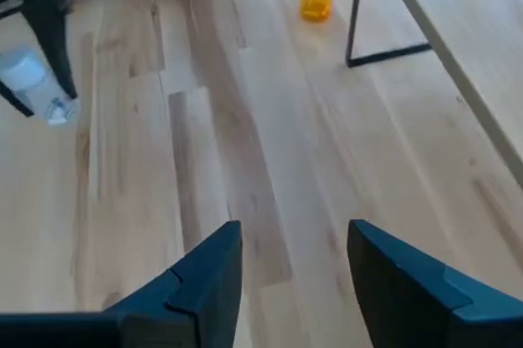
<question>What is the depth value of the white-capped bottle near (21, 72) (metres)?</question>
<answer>0.271 metres</answer>
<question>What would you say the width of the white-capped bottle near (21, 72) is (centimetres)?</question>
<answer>3.0 centimetres</answer>
